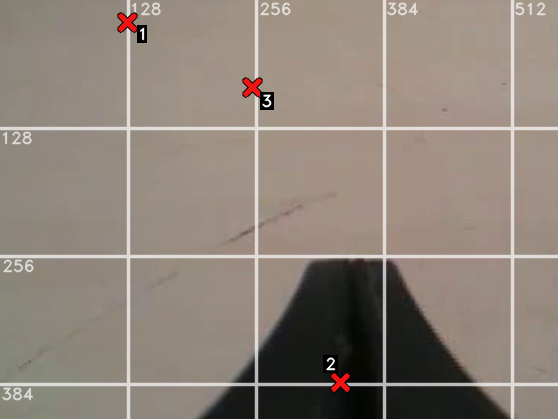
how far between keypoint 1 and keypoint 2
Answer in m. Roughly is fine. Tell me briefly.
About 0.51 m, straight-line.
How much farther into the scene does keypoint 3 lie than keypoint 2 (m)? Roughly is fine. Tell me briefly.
Approximately 0.40 m.
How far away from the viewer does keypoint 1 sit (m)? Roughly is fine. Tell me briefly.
Approximately 0.56 m.
